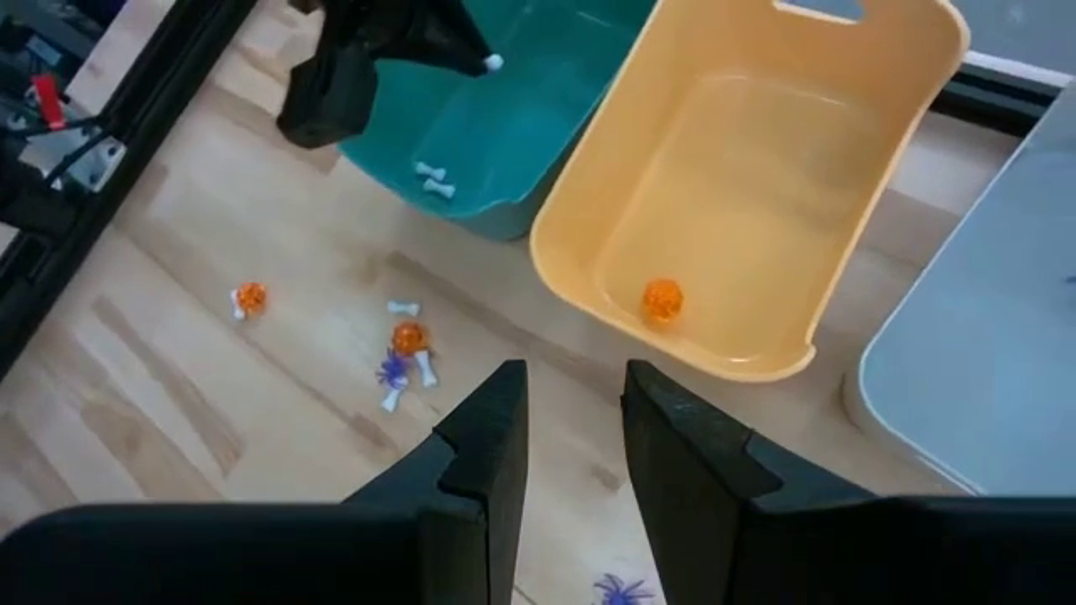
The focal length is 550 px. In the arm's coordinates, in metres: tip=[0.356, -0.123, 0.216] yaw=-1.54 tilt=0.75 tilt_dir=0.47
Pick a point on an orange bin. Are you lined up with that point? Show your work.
Orange bin: pixel (715, 194)
Where the gripper would land if lowered straight down: (696, 440)
Offset right in the image ≈ 0.024 m
Offset up in the image ≈ 0.145 m
Image right, in the arm's axes = (cos(yaw), sin(yaw)) = (cos(-1.54), sin(-1.54)) = (0.031, -1.000)
Image up, in the arm's axes = (-sin(yaw), cos(yaw)) = (1.000, 0.031)
Move = offset right × image right + offset up × image up = 0.024 × (0.031, -1.000) + 0.145 × (1.000, 0.031) = (0.146, -0.020) m
New position = tip + move = (0.356, -0.123) + (0.146, -0.020) = (0.502, -0.143) m
Length of the move = √(0.146² + (-0.020)²) = 0.147 m
Lined up (within 0.02 m)? 0.147 ≥ 0.02, so no
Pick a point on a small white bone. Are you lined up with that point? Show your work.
Small white bone: pixel (446, 190)
Where the gripper would land if lowered straight down: (696, 440)
Offset right in the image ≈ -0.156 m
Offset up in the image ≈ 0.175 m
Image right, in the arm's axes = (cos(yaw), sin(yaw)) = (cos(-1.54), sin(-1.54)) = (0.031, -1.000)
Image up, in the arm's axes = (-sin(yaw), cos(yaw)) = (1.000, 0.031)
Move = offset right × image right + offset up × image up = -0.156 × (0.031, -1.000) + 0.175 × (1.000, 0.031) = (0.170, 0.161) m
New position = tip + move = (0.356, -0.123) + (0.170, 0.161) = (0.526, 0.038) m
Length of the move = √(0.170² + 0.161²) = 0.234 m
Lined up (within 0.02 m)? 0.234 ≥ 0.02, so no
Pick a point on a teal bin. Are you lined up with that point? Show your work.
Teal bin: pixel (491, 126)
Where the gripper would land if lowered straight down: (696, 440)
Offset right in the image ≈ -0.123 m
Offset up in the image ≈ 0.223 m
Image right, in the arm's axes = (cos(yaw), sin(yaw)) = (cos(-1.54), sin(-1.54)) = (0.031, -1.000)
Image up, in the arm's axes = (-sin(yaw), cos(yaw)) = (1.000, 0.031)
Move = offset right × image right + offset up × image up = -0.123 × (0.031, -1.000) + 0.223 × (1.000, 0.031) = (0.219, 0.130) m
New position = tip + move = (0.356, -0.123) + (0.219, 0.130) = (0.575, 0.007) m
Length of the move = √(0.219² + 0.130²) = 0.255 m
Lined up (within 0.02 m)? 0.255 ≥ 0.02, so no
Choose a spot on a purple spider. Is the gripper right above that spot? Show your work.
Purple spider: pixel (394, 367)
Where the gripper would land if lowered straight down: (696, 440)
Offset right in the image ≈ -0.193 m
Offset up in the image ≈ 0.051 m
Image right, in the arm's axes = (cos(yaw), sin(yaw)) = (cos(-1.54), sin(-1.54)) = (0.031, -1.000)
Image up, in the arm's axes = (-sin(yaw), cos(yaw)) = (1.000, 0.031)
Move = offset right × image right + offset up × image up = -0.193 × (0.031, -1.000) + 0.051 × (1.000, 0.031) = (0.045, 0.195) m
New position = tip + move = (0.356, -0.123) + (0.045, 0.195) = (0.401, 0.072) m
Length of the move = √(0.045² + 0.195²) = 0.200 m
Lined up (within 0.02 m)? 0.200 ≥ 0.02, so no
